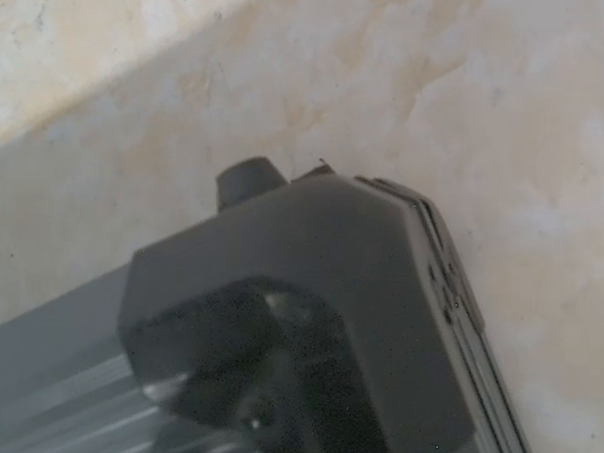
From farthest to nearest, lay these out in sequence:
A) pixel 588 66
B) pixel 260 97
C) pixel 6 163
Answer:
pixel 6 163, pixel 260 97, pixel 588 66

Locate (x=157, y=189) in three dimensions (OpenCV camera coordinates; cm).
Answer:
(-5.2, -1.3, 20.5)

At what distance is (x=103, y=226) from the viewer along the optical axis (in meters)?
0.214

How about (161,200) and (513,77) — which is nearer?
(513,77)

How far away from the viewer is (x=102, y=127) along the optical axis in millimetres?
209

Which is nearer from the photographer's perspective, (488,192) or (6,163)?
(488,192)

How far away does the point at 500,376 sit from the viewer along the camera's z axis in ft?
0.554

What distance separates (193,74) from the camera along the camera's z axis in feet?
0.638

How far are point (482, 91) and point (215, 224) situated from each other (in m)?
0.109

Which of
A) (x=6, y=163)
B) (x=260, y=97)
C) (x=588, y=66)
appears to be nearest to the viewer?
(x=588, y=66)

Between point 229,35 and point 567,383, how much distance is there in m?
0.152

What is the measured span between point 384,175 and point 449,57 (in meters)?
0.041

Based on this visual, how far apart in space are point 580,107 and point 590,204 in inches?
1.07

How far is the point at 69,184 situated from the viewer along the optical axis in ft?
0.709

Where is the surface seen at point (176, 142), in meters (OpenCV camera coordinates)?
(-0.045, -0.029, 0.200)

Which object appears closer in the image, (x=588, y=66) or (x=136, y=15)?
(x=588, y=66)

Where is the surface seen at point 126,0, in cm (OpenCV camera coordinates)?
(-6.4, -7.7, 20.0)

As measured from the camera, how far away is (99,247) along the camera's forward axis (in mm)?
215

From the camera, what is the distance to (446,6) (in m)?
0.164

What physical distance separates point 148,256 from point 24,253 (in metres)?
0.156

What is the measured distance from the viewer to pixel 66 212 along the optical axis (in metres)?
0.218

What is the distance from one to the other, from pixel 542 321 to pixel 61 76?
7.46 inches

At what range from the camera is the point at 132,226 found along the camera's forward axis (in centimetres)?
21.0
